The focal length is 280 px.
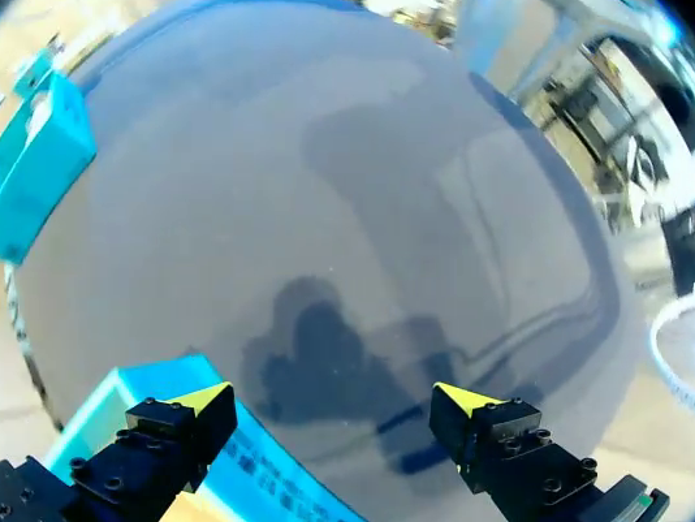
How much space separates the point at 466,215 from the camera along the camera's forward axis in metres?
0.321

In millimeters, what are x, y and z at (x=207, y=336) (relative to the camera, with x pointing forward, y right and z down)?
(262, -151, 80)

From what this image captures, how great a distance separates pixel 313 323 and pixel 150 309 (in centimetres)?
19.8

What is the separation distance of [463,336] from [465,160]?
0.233 m

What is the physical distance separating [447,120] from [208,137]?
13.44 inches

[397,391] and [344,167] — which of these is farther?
[344,167]

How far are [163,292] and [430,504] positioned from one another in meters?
0.425

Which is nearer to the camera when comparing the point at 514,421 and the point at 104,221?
the point at 514,421

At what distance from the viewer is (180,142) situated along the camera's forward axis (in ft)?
1.032

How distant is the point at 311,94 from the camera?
1.139ft

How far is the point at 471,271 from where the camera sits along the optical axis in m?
0.305

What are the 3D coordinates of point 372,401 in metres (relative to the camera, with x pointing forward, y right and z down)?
(0.263, 0.028, 0.147)

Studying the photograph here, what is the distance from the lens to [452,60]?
1.324ft

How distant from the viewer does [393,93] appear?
0.360 metres

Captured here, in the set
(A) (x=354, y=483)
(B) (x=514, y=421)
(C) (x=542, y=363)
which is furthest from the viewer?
(C) (x=542, y=363)

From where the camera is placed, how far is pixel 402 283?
294 mm

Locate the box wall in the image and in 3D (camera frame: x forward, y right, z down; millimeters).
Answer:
[273,487], at (166, -60, 188)

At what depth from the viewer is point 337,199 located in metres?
0.309
